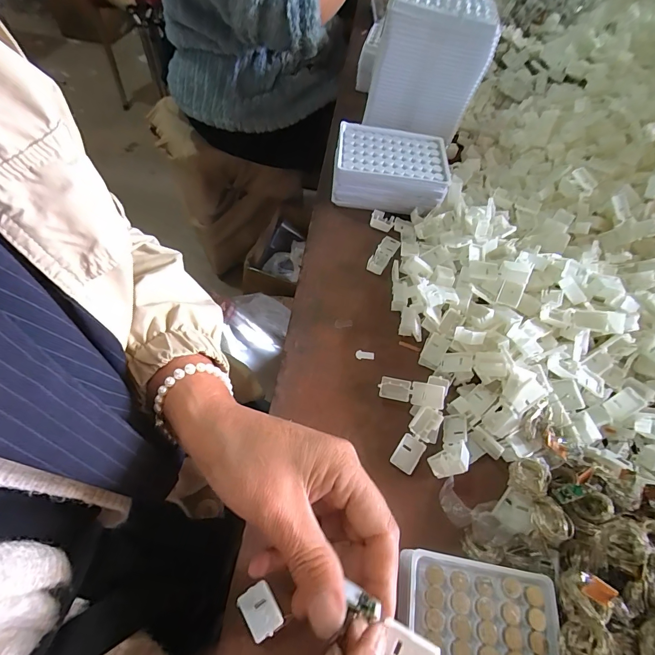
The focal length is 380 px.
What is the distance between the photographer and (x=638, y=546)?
22.8cm

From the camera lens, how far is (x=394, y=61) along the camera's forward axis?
490mm

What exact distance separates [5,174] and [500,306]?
1.187 feet

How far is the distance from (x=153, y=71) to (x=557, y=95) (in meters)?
1.700

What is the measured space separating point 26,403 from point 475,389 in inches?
12.56

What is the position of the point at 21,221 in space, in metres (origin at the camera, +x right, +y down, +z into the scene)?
(-0.149, -0.052, 0.182)

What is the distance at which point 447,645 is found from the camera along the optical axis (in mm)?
222

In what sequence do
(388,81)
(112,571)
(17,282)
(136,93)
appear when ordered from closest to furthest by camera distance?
(17,282)
(112,571)
(388,81)
(136,93)

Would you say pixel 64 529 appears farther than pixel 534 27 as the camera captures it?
No

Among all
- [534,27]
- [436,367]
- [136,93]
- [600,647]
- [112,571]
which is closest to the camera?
[600,647]

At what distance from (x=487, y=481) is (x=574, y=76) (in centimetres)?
58.9

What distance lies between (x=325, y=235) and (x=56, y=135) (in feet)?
0.942

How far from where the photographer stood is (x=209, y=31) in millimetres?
708

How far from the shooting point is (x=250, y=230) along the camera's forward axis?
1058mm

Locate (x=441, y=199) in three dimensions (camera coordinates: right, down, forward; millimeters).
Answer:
(132, -149, 434)

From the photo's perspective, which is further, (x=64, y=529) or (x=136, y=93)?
(x=136, y=93)

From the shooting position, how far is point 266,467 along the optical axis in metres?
0.198

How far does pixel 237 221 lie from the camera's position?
3.508ft

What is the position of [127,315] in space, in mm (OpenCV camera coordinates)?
(-137, -8, 257)

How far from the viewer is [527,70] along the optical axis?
0.578 metres

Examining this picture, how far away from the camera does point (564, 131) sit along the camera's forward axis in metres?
0.472

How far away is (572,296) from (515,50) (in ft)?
1.588

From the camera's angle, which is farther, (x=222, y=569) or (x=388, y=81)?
(x=388, y=81)
